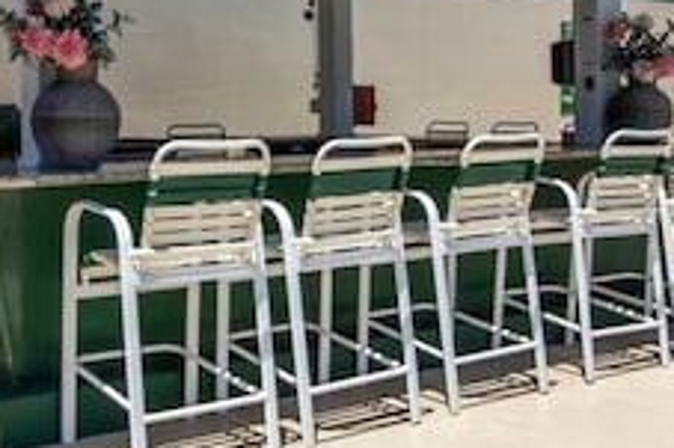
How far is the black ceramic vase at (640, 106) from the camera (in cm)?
590.2
